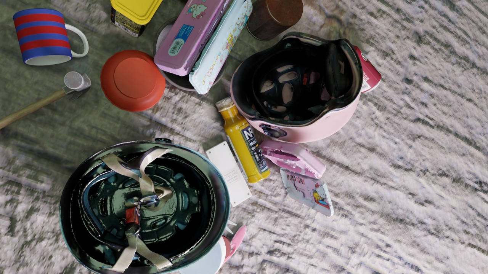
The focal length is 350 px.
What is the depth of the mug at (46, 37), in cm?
60.7
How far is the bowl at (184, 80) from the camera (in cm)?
69.2
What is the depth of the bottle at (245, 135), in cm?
74.0
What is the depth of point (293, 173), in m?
0.674
